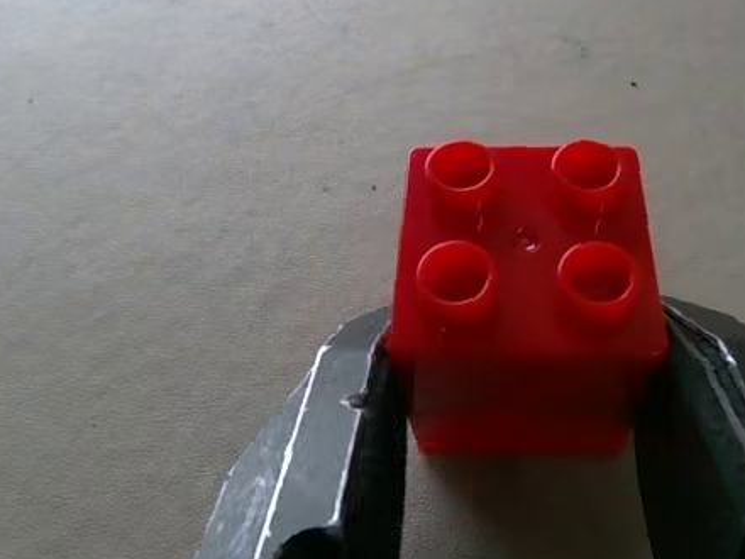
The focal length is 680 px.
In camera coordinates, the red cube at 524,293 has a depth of 8 cm.
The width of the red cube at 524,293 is 3 cm.
